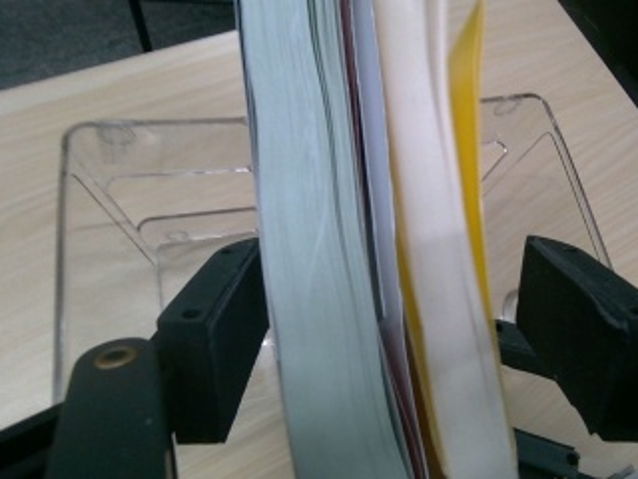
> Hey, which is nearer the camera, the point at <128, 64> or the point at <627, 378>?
The point at <627, 378>
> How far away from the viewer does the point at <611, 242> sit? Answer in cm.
Approx. 36.9 centimetres
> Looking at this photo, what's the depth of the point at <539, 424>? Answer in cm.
Approx. 31.1 centimetres
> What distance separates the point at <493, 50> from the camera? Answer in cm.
Approx. 42.2 centimetres
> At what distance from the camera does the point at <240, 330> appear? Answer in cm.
Approx. 7.9 centimetres
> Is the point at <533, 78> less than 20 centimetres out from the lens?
No
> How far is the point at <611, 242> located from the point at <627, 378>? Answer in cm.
Approx. 37.8 centimetres
